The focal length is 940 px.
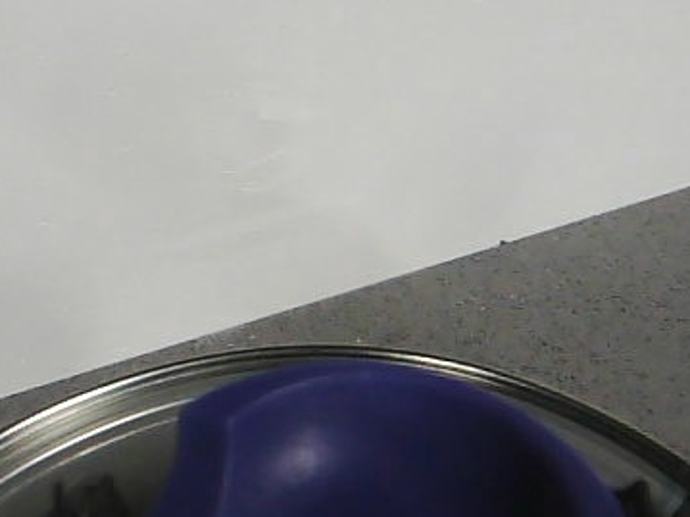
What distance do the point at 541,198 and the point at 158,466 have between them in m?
0.361

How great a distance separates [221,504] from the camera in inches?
4.18

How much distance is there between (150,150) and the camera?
0.369 meters

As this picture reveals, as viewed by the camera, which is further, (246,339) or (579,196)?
(579,196)

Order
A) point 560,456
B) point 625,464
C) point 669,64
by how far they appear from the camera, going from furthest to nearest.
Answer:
point 669,64 > point 625,464 > point 560,456

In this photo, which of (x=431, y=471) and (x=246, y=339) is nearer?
(x=431, y=471)

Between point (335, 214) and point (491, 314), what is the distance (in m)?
0.091

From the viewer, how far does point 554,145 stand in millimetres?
484

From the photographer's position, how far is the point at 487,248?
19.72 inches

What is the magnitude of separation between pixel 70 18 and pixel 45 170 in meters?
0.057

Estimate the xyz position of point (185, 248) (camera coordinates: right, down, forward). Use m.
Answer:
(-0.068, -0.004, 0.403)

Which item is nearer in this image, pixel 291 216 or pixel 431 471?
pixel 431 471

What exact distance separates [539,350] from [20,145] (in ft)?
0.791

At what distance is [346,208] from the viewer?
43.6 cm

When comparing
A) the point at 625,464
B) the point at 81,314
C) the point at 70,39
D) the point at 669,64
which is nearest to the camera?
the point at 625,464

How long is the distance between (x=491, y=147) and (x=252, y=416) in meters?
0.365

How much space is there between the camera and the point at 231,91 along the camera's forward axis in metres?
0.372

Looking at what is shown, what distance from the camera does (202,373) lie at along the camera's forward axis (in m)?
0.201

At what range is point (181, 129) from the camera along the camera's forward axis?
1.215 feet

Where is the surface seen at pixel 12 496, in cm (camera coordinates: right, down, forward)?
(-5.9, 4.2, 17.0)

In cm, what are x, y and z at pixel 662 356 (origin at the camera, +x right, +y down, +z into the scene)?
(14.7, 4.5, 43.7)

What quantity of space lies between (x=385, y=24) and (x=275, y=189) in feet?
0.272

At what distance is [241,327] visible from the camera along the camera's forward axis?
440 mm
